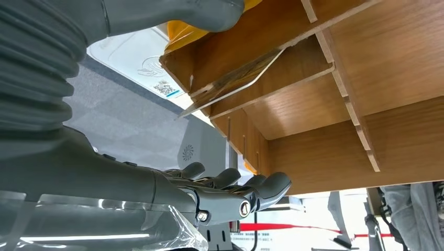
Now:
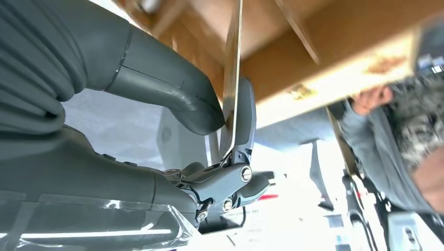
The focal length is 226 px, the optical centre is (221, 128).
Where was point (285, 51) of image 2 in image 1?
[346, 135]
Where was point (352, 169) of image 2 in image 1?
[377, 210]
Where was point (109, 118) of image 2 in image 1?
[134, 126]
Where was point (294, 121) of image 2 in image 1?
hidden
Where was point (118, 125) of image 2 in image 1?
[141, 133]
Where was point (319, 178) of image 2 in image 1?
[337, 210]
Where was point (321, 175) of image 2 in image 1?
[340, 208]
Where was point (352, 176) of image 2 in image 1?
[377, 218]
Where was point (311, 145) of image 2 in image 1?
hidden
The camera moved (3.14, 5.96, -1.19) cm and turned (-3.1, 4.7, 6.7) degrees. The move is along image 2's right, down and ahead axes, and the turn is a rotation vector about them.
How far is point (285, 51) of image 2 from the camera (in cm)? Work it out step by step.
Same point in image 1: (346, 135)
Lens distortion: small
With the camera's turn undone = (346, 135) rotated by (3.1, -4.7, -6.7) degrees = (322, 110)
Shift in y = 110 − 51 = 59 px
Pixels from centre = 110 − 128 = -18 px
Depth = (focal length × move down − pixels from centre × move ahead) / shift = (226 × 5.96 − (-18) × (-1.19)) / 59 = (1346.96 − 21.42) / 59 = 1325.54 / 59 = 22.5 cm
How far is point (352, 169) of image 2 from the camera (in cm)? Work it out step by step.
Same point in image 1: (377, 210)
Lens distortion: small
With the camera's turn undone = (377, 210) rotated by (3.1, -4.7, -6.7) degrees = (356, 176)
Shift in y = 176 − 169 = 7 px, too small to triangulate
Depth ≈ 202.6 cm
